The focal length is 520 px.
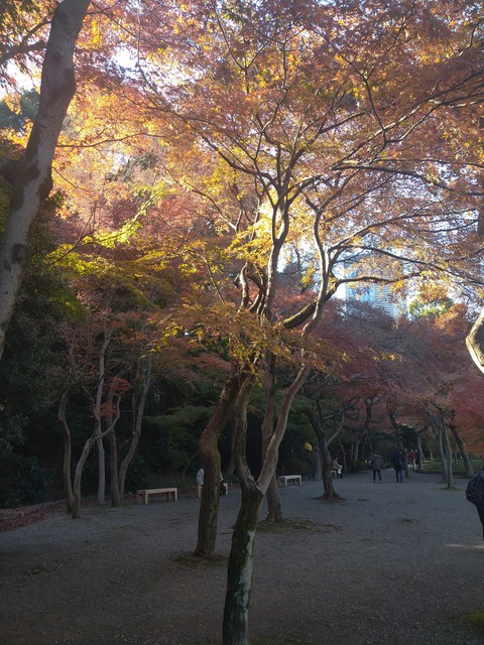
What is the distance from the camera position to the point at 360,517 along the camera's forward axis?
45.7ft

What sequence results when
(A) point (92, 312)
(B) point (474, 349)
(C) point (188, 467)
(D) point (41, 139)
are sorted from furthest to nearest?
(C) point (188, 467), (A) point (92, 312), (B) point (474, 349), (D) point (41, 139)

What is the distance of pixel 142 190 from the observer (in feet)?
38.1

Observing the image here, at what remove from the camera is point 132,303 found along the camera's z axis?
1434 cm

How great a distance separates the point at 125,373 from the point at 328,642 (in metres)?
14.2

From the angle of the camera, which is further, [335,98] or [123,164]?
[123,164]

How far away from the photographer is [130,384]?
16.2 metres

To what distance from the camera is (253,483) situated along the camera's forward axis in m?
5.26

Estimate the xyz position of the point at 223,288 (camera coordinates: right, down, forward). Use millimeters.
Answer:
(-353, -638, 9867)

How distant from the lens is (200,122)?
7082 mm

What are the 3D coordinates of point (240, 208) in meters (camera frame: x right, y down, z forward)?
(-0.03, -2.01, 9.19)

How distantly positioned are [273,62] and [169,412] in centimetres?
1911

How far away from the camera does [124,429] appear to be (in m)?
22.0

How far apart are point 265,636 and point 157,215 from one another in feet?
30.3

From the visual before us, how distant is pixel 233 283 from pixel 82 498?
12447 mm

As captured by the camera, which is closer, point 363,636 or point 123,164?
point 363,636

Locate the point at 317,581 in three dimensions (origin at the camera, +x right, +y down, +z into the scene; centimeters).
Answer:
(105, 363, 733)

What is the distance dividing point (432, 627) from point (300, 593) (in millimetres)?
1761

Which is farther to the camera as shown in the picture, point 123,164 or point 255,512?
point 123,164

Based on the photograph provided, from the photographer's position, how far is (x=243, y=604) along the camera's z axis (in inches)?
185

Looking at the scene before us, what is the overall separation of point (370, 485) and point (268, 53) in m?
21.7

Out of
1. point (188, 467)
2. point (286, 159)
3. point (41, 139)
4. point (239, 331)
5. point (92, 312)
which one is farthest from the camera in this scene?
point (188, 467)

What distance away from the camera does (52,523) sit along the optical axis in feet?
42.6
